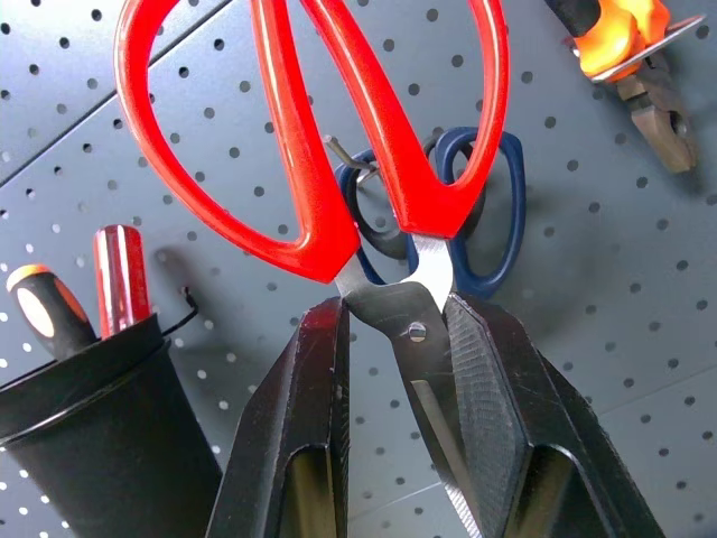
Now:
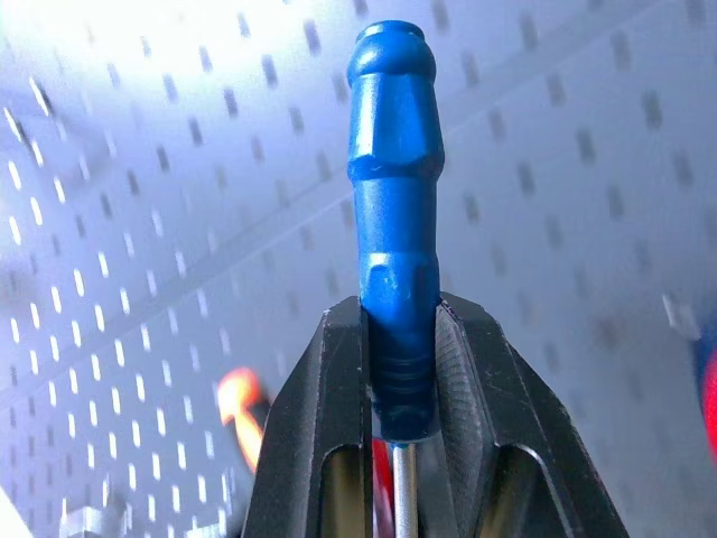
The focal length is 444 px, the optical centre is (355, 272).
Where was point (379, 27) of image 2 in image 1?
out of view
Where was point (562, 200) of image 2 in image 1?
hidden
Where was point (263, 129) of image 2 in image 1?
[52, 60]
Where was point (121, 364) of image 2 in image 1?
out of view
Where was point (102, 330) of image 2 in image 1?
out of view
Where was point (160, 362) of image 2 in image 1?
out of view
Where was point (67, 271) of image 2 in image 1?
out of view
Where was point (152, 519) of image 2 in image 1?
out of view
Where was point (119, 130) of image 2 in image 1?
out of view
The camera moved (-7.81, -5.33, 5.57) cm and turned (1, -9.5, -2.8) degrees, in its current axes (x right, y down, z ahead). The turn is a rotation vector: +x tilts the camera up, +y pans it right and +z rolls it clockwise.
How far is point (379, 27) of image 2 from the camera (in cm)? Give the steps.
In image 1: out of view, so can't triangulate
Depth by eye ≈ 9.3 cm
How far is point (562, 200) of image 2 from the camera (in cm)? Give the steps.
In image 1: hidden, so can't triangulate
Depth by eye ≈ 18.9 cm
